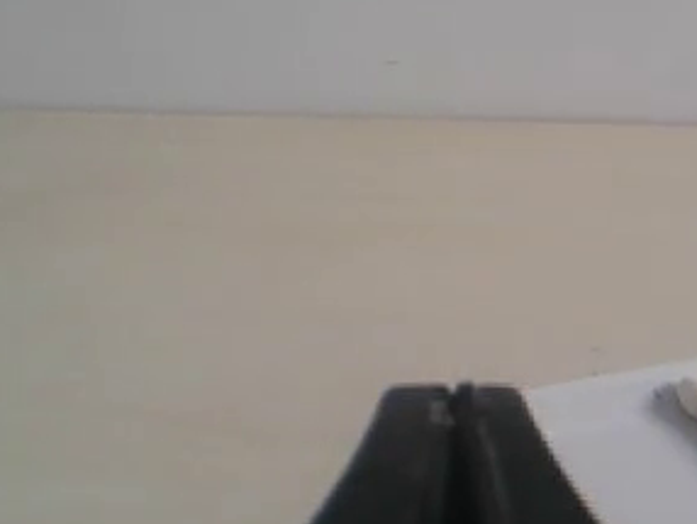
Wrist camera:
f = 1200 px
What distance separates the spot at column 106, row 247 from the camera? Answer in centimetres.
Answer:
About 55.0 centimetres from the camera.
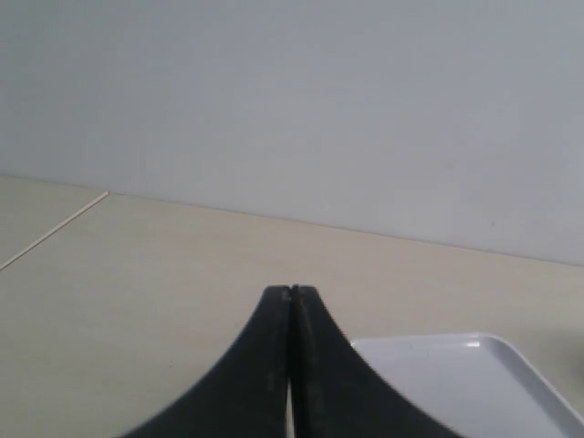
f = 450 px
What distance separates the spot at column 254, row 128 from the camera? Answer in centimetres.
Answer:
About 61.3 centimetres from the camera.
